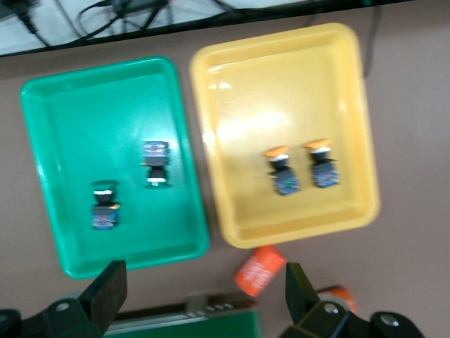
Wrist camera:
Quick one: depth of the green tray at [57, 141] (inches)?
Estimated at 18.2 inches.
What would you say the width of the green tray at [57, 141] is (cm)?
roughly 25.4 centimetres
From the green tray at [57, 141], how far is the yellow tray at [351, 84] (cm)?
roughly 50.3 centimetres
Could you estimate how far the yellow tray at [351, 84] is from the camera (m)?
It's roughly 0.442 metres from the lens.
